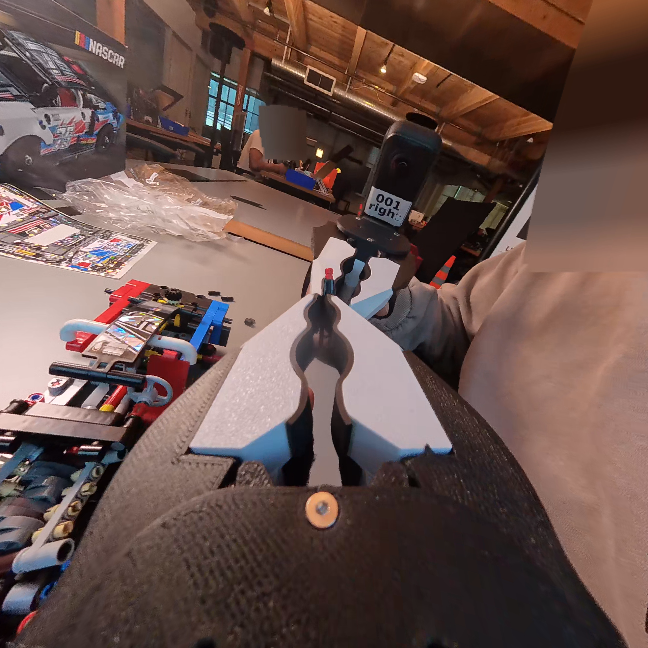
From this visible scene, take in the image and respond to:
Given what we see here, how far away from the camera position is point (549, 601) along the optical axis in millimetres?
40

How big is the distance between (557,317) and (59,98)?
71.6 cm

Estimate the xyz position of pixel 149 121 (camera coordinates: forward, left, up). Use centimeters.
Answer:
(258.2, 166.2, 192.1)

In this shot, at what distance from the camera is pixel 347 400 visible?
77 millimetres

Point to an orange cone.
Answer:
[444,273]

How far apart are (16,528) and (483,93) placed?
613.4 cm

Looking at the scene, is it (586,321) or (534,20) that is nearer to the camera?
(586,321)

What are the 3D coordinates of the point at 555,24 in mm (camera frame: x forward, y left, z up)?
(2779, -2361, 3065)

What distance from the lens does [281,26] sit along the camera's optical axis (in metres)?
4.931

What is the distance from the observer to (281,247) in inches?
25.88

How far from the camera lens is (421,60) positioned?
4372 millimetres

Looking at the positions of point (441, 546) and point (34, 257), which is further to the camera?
point (34, 257)

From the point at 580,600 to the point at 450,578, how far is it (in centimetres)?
2.1

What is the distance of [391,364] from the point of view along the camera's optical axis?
3.52 inches

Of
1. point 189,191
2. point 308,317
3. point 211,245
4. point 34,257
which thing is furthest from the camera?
point 189,191

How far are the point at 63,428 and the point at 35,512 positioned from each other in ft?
0.107

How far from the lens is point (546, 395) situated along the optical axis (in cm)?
21.9

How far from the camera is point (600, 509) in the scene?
16.1 cm
